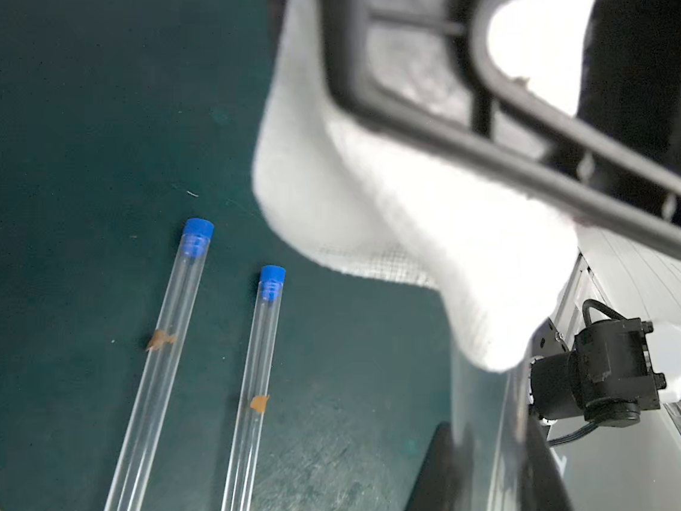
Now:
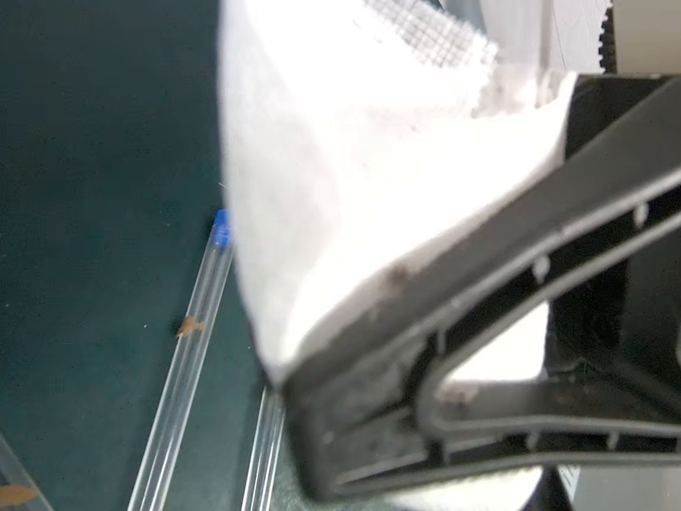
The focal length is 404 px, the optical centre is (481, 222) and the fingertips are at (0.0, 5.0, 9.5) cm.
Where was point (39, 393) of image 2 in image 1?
[0, 415]
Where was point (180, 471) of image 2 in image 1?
[154, 487]
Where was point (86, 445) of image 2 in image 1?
[52, 466]
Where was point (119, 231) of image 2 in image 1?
[81, 245]
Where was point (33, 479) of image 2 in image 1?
out of view
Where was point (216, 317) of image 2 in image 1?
[188, 329]
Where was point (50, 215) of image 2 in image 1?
[6, 231]
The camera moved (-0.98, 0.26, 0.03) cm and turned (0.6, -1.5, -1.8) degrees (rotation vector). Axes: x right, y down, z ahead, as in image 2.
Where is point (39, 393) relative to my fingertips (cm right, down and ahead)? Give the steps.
Same point in image 1: (0, 415)
Lens distortion: small
Without the rotation = (0, 415) rotated by (-0.6, 1.5, 1.8) degrees = (17, 400)
Disparity in x = 17 - 39 = -22 px
Pixels from centre = 17 - 481 = -464 px
Depth = (focal length × move right - pixels from centre × move ahead) / disparity = (404 × (-0.98) - (-464) × 0.03) / (-22) = (-395.92 - (-13.92)) / (-22) = -382 / (-22) = 17.4 cm
Right of the camera ≈ -19.1 cm
Down from the camera ≈ 6.9 cm
From the fingertips = (right, down, depth) - fingertips = (-19.1, 6.9, 17.4) - (0.0, 5.0, 9.5) = (-19.1, 1.9, 7.9) cm
Would the fingertips close on that exact spot? no
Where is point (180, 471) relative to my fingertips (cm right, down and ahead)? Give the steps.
Same point in image 1: (154, 487)
Lens distortion: small
Without the rotation = (154, 487) rotated by (-0.6, 1.5, 1.8) degrees = (161, 477)
Disparity in x = 161 - 180 = -19 px
Pixels from centre = 161 - 481 = -320 px
Depth = (focal length × move right - pixels from centre × move ahead) / disparity = (404 × (-0.98) - (-320) × 0.03) / (-19) = (-395.92 - (-9.6)) / (-19) = -386.32 / (-19) = 20.3 cm
Right of the camera ≈ -15.2 cm
Down from the camera ≈ 11.7 cm
From the fingertips = (right, down, depth) - fingertips = (-15.2, 11.7, 20.3) - (0.0, 5.0, 9.5) = (-15.2, 6.7, 10.8) cm
Would the fingertips close on that exact spot? no
